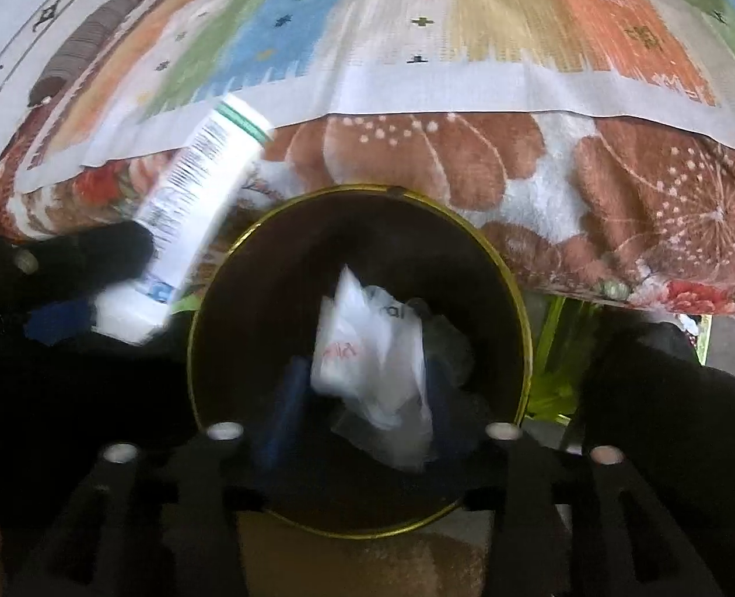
straight-line distance the beige fuzzy mat at column 368, row 579 to the floral blanket at column 629, row 188 - 32.1 centimeters
nearest pick (the beige fuzzy mat at column 368, row 579, point column 571, row 66) - point column 571, row 66
the floral blanket at column 629, row 188 camera depth - 17.6 centimeters
point column 100, row 160 z distance from camera - 30.2 centimeters
